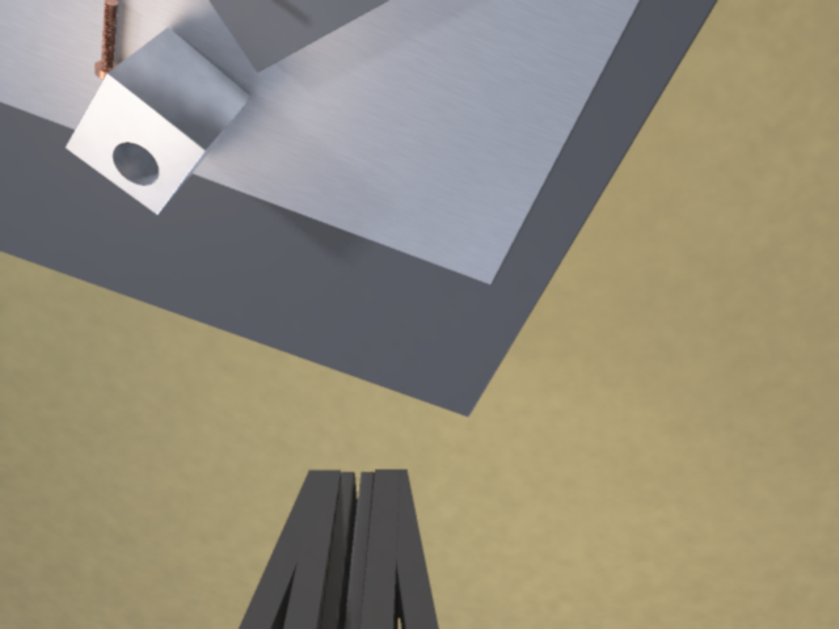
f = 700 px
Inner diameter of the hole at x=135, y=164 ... 1.2 inches
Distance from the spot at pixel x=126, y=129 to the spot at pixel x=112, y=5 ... 3.4 inches
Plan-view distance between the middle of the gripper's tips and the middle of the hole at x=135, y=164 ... 9.7 inches
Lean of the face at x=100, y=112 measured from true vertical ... 90 deg
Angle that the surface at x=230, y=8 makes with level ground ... 0 deg
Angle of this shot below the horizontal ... 48 deg
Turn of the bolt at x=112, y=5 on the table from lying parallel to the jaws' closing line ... 68 deg
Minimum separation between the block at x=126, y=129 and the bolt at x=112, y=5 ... 0.3 inches
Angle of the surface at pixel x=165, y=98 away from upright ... 0 deg
